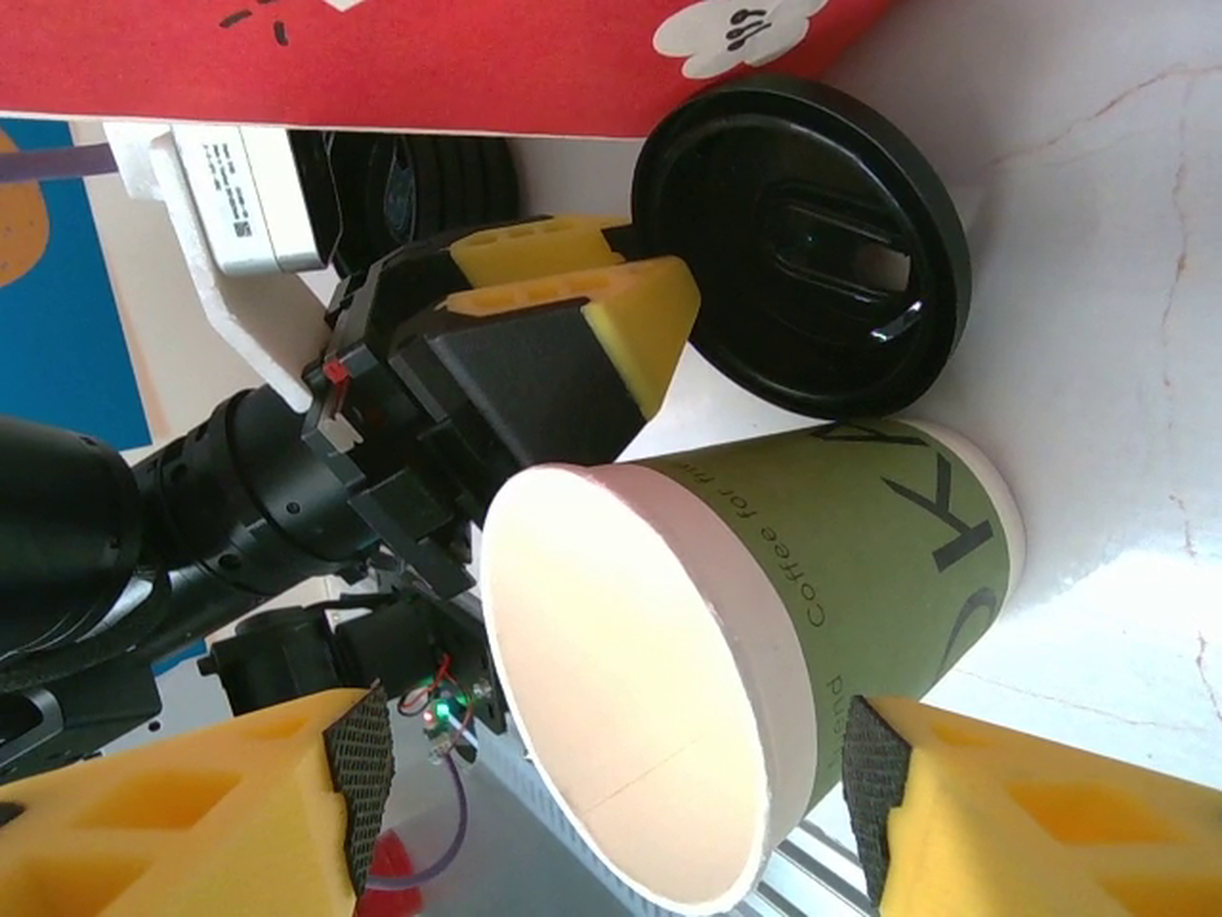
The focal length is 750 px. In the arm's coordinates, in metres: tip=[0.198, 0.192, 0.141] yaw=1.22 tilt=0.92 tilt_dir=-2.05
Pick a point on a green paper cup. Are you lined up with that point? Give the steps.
Green paper cup: at (881, 524)
Going straight down, the gripper lands at: (1077, 483)
Offset right in the picture ≈ -0.013 m
Offset up in the picture ≈ 0.001 m
Picture right, in the arm's axes = (cos(yaw), sin(yaw)) = (cos(1.22), sin(1.22)) = (0.344, 0.939)
Picture up, in the arm's axes = (-sin(yaw), cos(yaw)) = (-0.939, 0.344)
Move = offset right × picture right + offset up × picture up = -0.013 × (0.344, 0.939) + 0.001 × (-0.939, 0.344) = (-0.005, -0.012) m
Target = tip + move = (0.198, 0.192) + (-0.005, -0.012) = (0.193, 0.180) m
Length of the move = √((-0.005)² + (-0.012)²) = 0.013 m
Lined up (within 0.02 m)? 0.013 < 0.02, so yes
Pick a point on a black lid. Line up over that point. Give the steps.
Black lid: at (791, 195)
Going straight down, the gripper lands at: (1077, 483)
Offset right in the picture ≈ -0.064 m
Offset up in the picture ≈ 0.060 m
Picture right, in the arm's axes = (cos(yaw), sin(yaw)) = (cos(1.22), sin(1.22)) = (0.344, 0.939)
Picture up, in the arm's axes = (-sin(yaw), cos(yaw)) = (-0.939, 0.344)
Move = offset right × picture right + offset up × picture up = -0.064 × (0.344, 0.939) + 0.060 × (-0.939, 0.344) = (-0.078, -0.039) m
Target = tip + move = (0.198, 0.192) + (-0.078, -0.039) = (0.120, 0.153) m
Length of the move = √((-0.078)² + (-0.039)²) = 0.087 m
Lined up before moving (within 0.02 m)? 0.087 ≥ 0.02, so no
